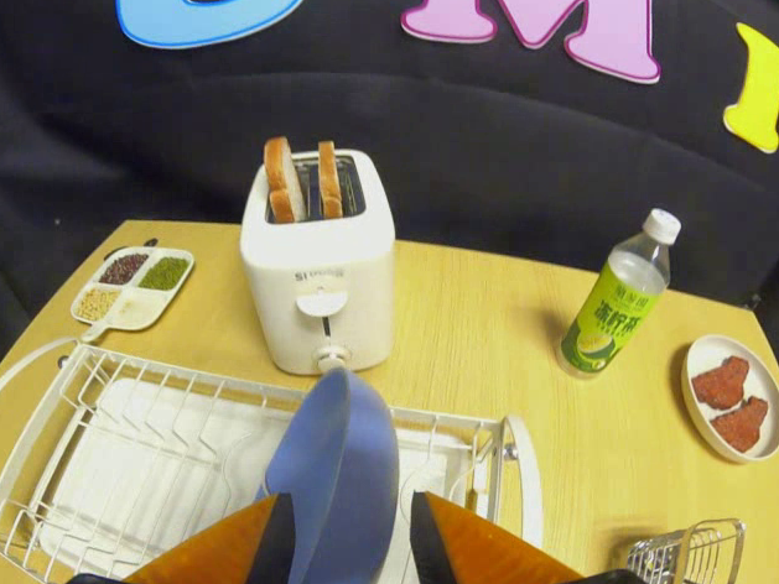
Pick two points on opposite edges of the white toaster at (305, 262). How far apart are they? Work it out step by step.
True size ≈ 10.6 cm
Opposite edges: (246, 268), (392, 255)
Apparent size = √((392 − 246)² + (268 − 255)²) = 147 px
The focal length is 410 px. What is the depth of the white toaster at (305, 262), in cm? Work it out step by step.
Distance from the camera = focal length × true size ÷ apparent size = 410 × 10.6 ÷ 147 = 29.6 cm
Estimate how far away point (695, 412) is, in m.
0.327
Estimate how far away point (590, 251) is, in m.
0.573
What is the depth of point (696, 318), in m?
0.448
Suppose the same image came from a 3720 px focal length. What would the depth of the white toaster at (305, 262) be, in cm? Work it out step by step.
Distance from the camera = focal length × true size ÷ apparent size = 3720 × 10.6 ÷ 147 = 268.2 cm
